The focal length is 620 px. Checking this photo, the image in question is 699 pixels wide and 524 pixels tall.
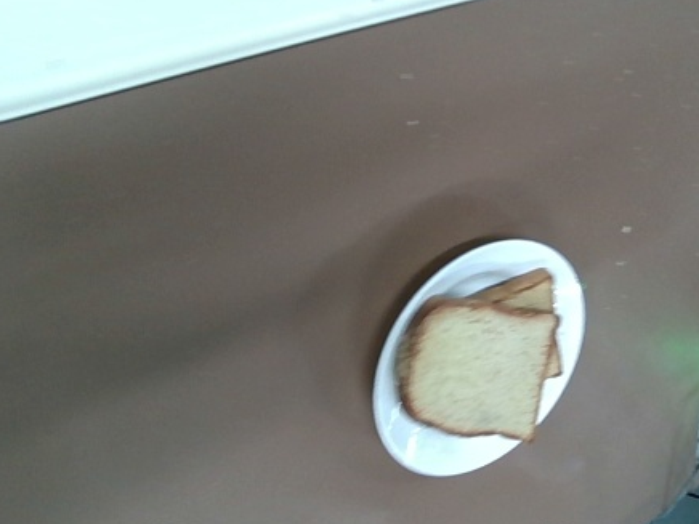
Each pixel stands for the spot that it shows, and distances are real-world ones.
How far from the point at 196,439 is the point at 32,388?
115mm

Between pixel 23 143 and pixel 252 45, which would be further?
pixel 252 45

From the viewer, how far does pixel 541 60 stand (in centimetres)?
49.2

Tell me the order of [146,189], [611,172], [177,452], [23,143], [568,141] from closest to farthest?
[23,143]
[146,189]
[177,452]
[568,141]
[611,172]

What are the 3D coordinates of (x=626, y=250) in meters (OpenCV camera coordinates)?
(0.283, -0.012, 0.617)

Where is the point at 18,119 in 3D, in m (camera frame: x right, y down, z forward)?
(-0.172, -0.074, 0.343)

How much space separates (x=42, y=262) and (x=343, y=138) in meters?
0.20

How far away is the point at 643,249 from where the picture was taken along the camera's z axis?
631 millimetres

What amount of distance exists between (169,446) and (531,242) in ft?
1.04

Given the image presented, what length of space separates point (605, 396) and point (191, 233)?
0.51 m

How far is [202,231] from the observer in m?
0.41

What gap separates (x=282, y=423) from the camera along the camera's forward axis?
0.48 m

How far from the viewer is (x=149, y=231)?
39.1 centimetres

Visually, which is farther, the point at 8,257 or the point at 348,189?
the point at 348,189

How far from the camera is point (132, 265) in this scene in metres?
0.39

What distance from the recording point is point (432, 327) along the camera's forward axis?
1.509ft

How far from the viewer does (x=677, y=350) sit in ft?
2.39

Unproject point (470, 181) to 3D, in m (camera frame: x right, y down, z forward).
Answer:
(0.097, -0.064, 0.497)

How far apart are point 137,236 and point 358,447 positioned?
0.853ft

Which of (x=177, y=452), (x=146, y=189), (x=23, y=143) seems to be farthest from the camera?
(x=177, y=452)

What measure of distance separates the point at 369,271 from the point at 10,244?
9.25 inches

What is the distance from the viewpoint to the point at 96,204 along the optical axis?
14.68 inches

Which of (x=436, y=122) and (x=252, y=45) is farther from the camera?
(x=436, y=122)
